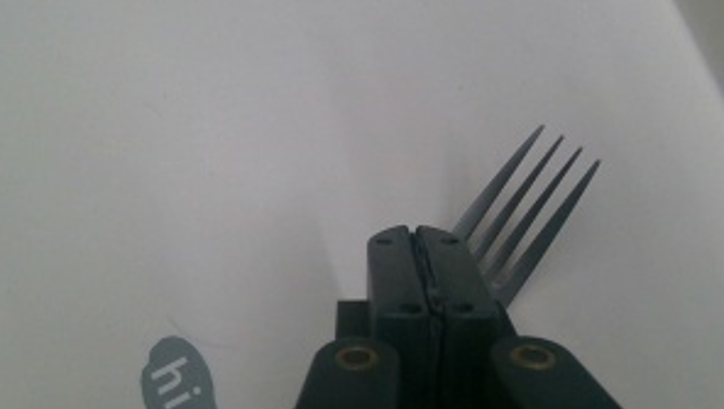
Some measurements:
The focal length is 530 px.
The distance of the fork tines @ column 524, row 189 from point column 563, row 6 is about 6 centimeters.
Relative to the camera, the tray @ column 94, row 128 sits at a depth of 16 centimeters.
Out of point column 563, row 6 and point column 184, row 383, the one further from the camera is point column 563, row 6.
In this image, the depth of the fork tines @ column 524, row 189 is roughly 15 centimeters.
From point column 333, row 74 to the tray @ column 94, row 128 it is 7 centimeters.
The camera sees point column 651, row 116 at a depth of 16 centimeters.
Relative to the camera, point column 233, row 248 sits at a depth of 15 centimeters.
